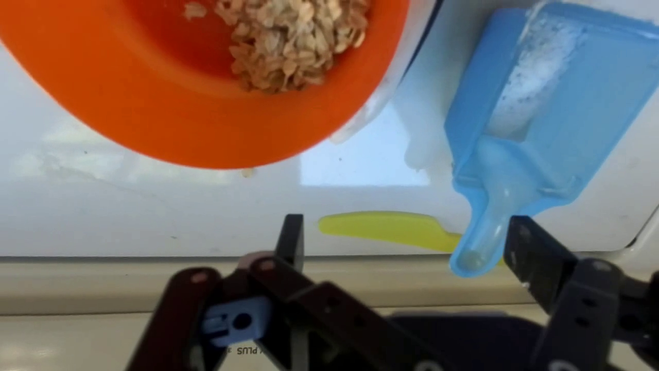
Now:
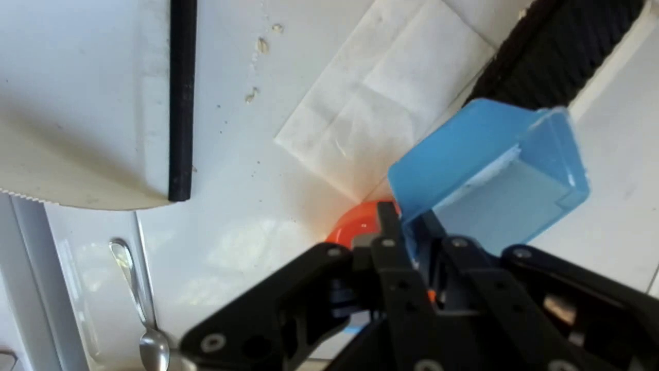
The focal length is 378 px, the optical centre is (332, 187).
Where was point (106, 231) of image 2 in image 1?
out of view
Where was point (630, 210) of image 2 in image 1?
out of view
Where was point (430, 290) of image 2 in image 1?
on the gripper
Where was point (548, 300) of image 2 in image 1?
on the gripper
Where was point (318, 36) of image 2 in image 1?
out of view
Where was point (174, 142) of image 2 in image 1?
out of view
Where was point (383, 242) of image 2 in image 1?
on the gripper
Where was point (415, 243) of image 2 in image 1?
on the gripper
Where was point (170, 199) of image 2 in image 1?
out of view
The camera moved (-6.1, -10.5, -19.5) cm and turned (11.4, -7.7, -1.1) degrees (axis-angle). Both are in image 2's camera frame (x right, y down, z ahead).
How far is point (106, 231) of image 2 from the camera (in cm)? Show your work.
Match in image 1: out of view, so can't triangulate
Depth: about 37.0 cm
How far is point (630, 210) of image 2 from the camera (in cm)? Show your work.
Match in image 1: out of view, so can't triangulate
Depth: about 33.9 cm
